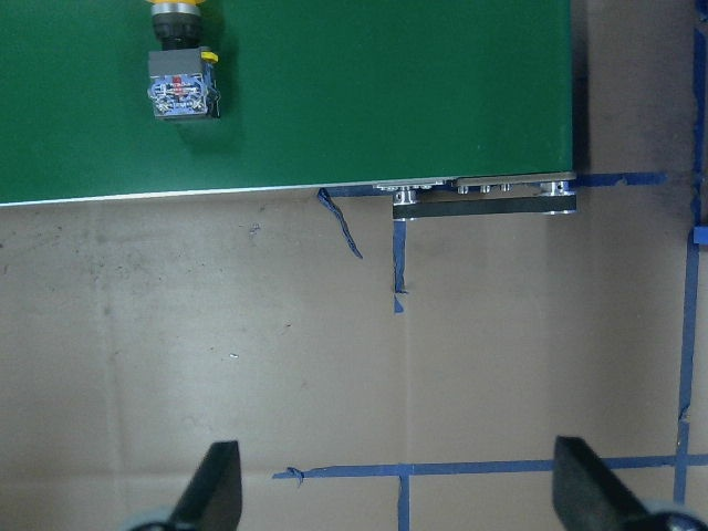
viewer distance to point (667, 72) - 40 cm
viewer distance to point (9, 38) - 33 cm
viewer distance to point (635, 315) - 43 cm
